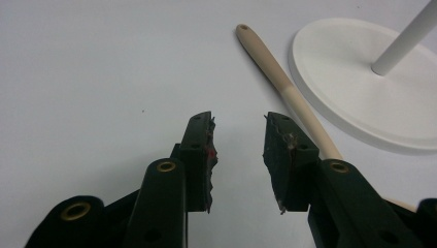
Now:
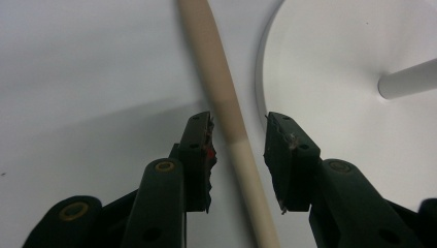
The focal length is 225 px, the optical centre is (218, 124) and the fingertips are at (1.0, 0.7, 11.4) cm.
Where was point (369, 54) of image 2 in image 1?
[357, 53]
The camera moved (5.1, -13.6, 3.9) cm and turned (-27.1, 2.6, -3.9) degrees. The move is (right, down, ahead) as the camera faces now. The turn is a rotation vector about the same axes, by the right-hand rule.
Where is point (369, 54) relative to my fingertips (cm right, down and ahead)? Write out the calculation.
Same point in image 1: (357, 53)
Lens distortion: small
Corrected for the turn = (357, 53) rotated by (27.1, -2.6, 3.9) degrees = (394, -78)
Disparity in y = -78 − 54 = -132 px
Pixels from centre = -78 − 124 = -202 px
Depth = (focal length × move down − pixels from centre × move ahead) ÷ disparity = (225 × (-13.6) − (-202) × 3.9) ÷ (-132) = (-3060 − (-787.8)) ÷ (-132) = -2272.2 ÷ (-132) = 17.2 cm
Right of the camera ≈ 11.7 cm
Down from the camera ≈ -5.4 cm
From the fingertips = (right, down, depth) − fingertips = (11.7, -5.4, 17.2) − (1.0, 0.7, 11.4) = (10.7, -6.1, 5.8) cm
Between the fingers? no
